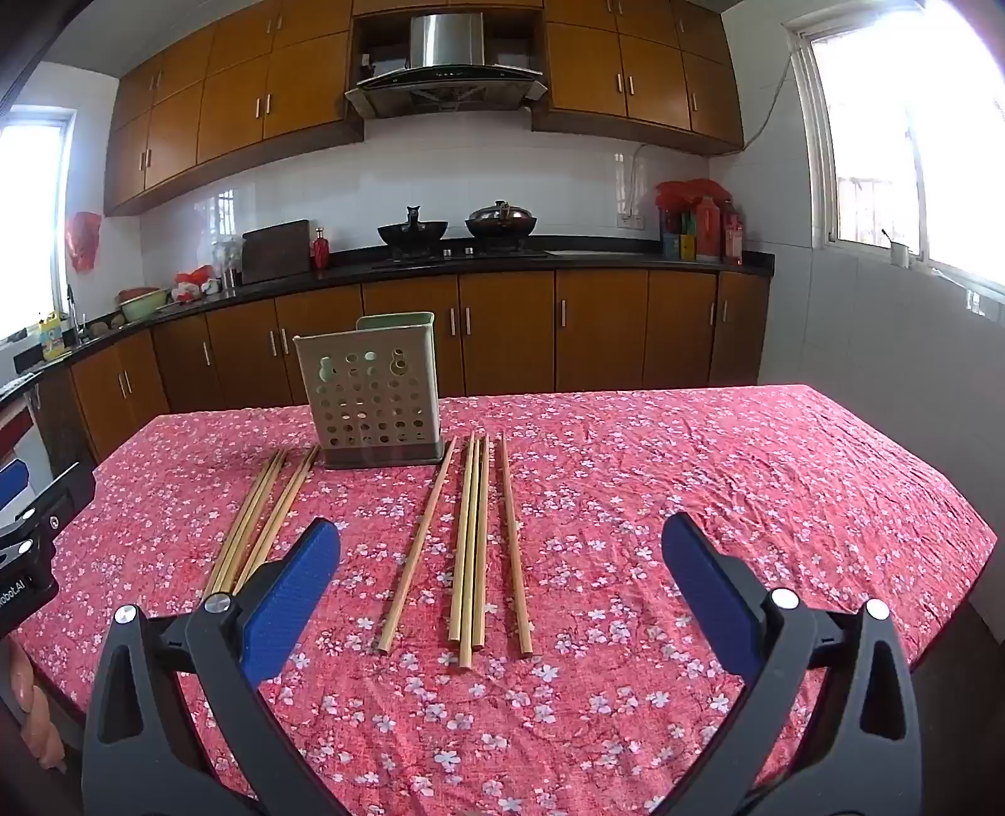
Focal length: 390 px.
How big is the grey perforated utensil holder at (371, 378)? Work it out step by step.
Real size ≈ 15.6 cm
Edge pixels: (362, 317), (374, 466)
Apparent size = √((374 − 362)² + (466 − 317)²) = 149 px
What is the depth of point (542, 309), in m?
1.516
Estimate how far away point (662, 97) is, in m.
1.332
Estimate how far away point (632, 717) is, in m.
0.148
